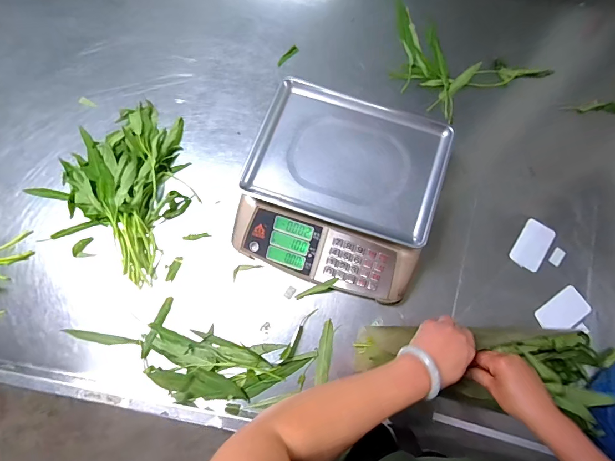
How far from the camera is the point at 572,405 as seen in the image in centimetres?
48.4

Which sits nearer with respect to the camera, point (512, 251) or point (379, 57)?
point (512, 251)

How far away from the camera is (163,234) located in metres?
0.715

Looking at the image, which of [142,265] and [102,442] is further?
[102,442]

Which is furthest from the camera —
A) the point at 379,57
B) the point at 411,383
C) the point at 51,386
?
the point at 379,57

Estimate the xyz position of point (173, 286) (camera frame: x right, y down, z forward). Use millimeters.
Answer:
(-249, 107, 686)

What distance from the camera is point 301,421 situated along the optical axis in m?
0.347

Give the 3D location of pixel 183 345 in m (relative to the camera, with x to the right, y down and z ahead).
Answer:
(-0.217, 0.207, 0.649)

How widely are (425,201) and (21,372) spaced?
0.754 meters

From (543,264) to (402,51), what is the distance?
22.04 inches

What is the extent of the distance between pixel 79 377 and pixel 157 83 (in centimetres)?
60.7

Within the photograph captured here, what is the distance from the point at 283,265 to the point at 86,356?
38.6 cm

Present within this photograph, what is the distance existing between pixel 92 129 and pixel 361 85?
58.5 centimetres

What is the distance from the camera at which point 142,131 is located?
764mm

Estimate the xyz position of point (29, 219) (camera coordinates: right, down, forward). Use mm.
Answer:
(-540, -23, 741)

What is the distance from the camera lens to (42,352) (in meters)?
0.675

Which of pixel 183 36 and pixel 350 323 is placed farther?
pixel 183 36

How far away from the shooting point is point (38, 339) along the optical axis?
0.683m

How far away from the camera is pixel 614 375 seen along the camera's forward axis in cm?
57.4

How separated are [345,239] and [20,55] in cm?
83.4

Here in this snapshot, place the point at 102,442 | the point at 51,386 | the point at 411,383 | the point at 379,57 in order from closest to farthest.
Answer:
the point at 411,383, the point at 51,386, the point at 379,57, the point at 102,442

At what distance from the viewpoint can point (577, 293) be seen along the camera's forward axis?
0.627 m

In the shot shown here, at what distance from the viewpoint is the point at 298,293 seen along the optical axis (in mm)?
664
